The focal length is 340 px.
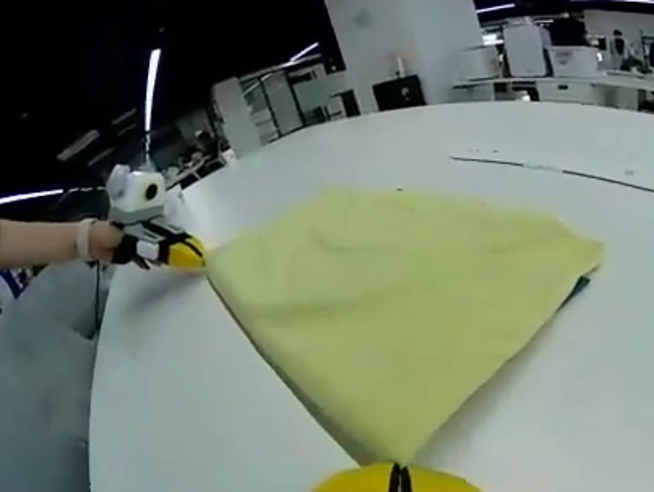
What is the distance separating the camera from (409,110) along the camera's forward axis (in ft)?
3.778

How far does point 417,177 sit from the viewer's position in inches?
17.07

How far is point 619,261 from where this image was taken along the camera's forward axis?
0.543ft

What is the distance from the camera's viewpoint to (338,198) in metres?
0.439

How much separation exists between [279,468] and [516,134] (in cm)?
59.8

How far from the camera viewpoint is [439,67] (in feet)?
8.026

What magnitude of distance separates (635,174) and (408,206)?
0.922 feet

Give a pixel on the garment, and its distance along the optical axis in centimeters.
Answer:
(393, 298), 20.1 centimeters

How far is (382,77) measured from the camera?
109.56 inches

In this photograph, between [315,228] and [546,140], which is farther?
[546,140]

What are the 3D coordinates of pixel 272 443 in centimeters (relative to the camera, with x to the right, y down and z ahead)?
(-3.2, 10.0, 15.2)

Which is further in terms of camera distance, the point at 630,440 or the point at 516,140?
the point at 516,140

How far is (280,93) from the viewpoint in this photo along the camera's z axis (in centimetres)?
570.7

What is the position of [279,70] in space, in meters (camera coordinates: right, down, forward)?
(-0.991, -3.184, 5.487)

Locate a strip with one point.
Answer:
[608,180]

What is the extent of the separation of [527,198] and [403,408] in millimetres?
256

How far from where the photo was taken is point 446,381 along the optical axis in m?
0.134

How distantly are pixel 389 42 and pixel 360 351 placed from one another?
3.006m

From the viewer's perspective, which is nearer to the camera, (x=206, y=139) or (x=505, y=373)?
(x=505, y=373)
